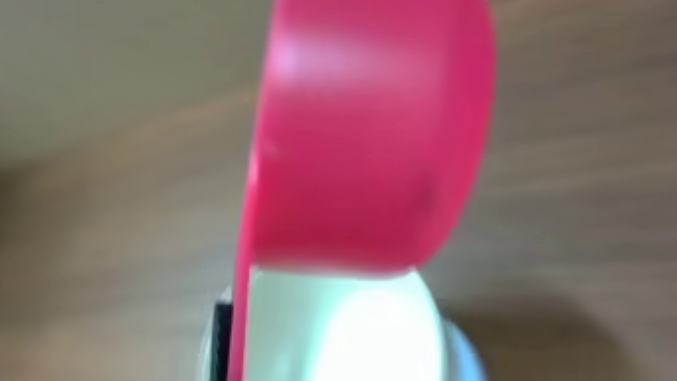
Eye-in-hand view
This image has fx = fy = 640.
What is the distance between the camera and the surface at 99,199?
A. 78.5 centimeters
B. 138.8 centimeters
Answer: A.
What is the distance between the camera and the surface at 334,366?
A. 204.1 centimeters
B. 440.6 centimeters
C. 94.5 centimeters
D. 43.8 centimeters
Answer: D.
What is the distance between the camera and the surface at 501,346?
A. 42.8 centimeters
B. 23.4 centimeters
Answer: A.
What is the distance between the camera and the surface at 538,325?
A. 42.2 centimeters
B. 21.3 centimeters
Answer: A.
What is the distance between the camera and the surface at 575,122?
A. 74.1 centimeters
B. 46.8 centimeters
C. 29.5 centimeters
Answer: B.
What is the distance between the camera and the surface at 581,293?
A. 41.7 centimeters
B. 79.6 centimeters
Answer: A.
